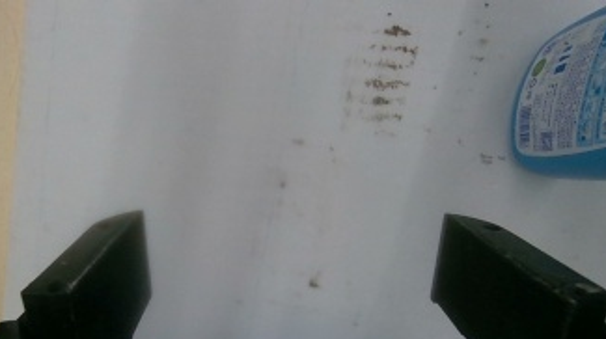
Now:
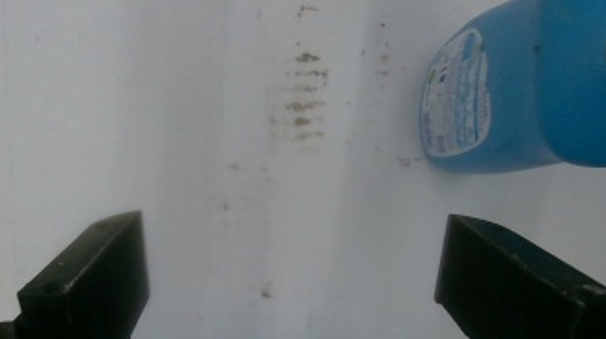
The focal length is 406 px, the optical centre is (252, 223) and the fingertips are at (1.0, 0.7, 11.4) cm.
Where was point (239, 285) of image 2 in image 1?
[286, 271]
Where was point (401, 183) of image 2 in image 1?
[479, 181]
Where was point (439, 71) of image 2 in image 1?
[553, 61]
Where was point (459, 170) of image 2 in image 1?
[555, 173]
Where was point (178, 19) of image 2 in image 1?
out of view
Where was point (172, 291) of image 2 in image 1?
[211, 270]
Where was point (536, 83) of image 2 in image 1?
out of view
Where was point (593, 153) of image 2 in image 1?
out of view
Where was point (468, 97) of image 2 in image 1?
out of view
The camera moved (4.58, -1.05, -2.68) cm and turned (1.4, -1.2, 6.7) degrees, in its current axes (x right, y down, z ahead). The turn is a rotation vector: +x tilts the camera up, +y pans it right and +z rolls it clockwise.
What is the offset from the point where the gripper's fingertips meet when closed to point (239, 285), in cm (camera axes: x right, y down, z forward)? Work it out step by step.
In image 1: (286, 271)
Lens distortion: small
Without the rotation = (286, 271) rotated by (-1.4, 1.2, -6.7) degrees = (301, 276)
Shift in x = 301 - 239 = 62 px
Pixels from centre = 301 - 252 = 49 px
Depth = (focal length * move right - pixels from centre * move ahead) / shift = (406 * 4.58 - 49 * (-2.68)) / 62 = (1859.48 - (-131.32)) / 62 = 1990.8 / 62 = 32.1 cm
Right of the camera = (x - centre x) * depth / focal length = (239 - 252) * 32.1 / 406 = -1.0 cm
Down from the camera = (y - centre y) * depth / focal length = (285 - 223) * 32.1 / 406 = 4.9 cm
From the fingertips = (right, down, depth) - fingertips = (-1.0, 4.9, 32.1) - (1.0, 0.7, 11.4) = (-2.0, 4.2, 20.7) cm
If I closed now, would that point be between the fingertips? no
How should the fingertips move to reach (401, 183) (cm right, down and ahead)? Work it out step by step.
In image 1: (479, 181)
Lens distortion: small
Without the rotation = (479, 181) rotated by (-1.4, 1.2, -6.7) degrees = (484, 164)
Shift in x = 484 - 401 = 83 px
Pixels from centre = 484 - 252 = 232 px
Depth = (focal length * move right - pixels from centre * move ahead) / shift = (406 * 4.58 - 232 * (-2.68)) / 83 = (1859.48 - (-621.76)) / 83 = 2481.24 / 83 = 29.9 cm
Right of the camera = (x - centre x) * depth / focal length = (401 - 252) * 29.9 / 406 = 11.0 cm
Down from the camera = (y - centre y) * depth / focal length = (183 - 223) * 29.9 / 406 = -2.9 cm
From the fingertips = (right, down, depth) - fingertips = (11.0, -2.9, 29.9) - (1.0, 0.7, 11.4) = (10.0, -3.6, 18.5) cm
If I closed now, would that point be between the fingertips? no
